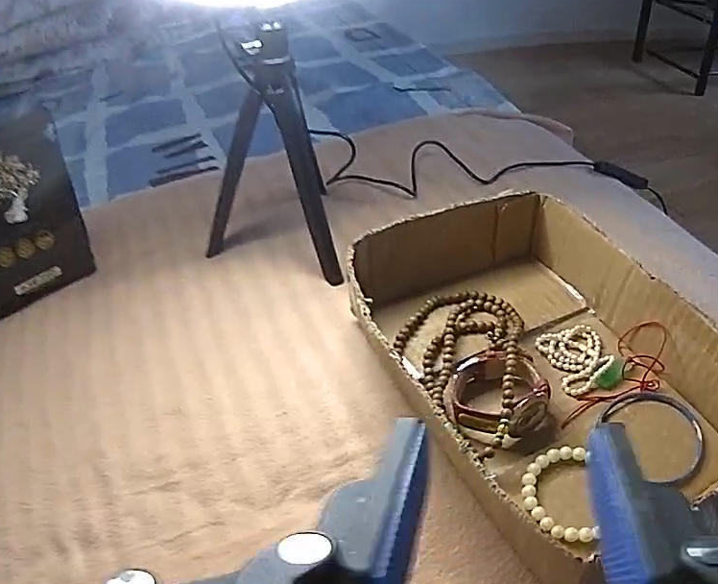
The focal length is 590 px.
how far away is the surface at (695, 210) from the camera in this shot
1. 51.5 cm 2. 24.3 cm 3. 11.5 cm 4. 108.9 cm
4

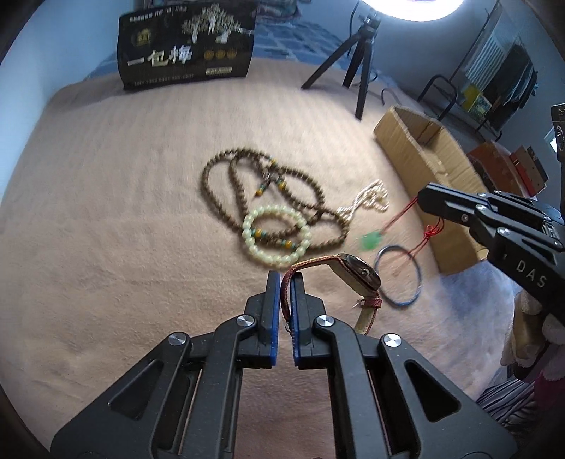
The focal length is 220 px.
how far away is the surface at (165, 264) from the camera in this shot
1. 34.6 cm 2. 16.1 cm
2

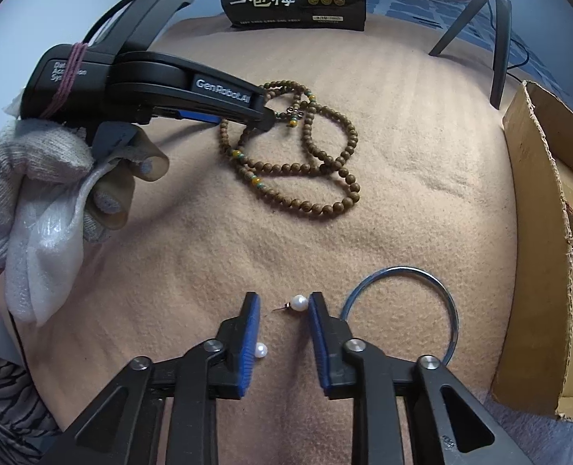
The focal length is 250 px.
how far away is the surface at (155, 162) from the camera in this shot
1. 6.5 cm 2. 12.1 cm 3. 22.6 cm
2

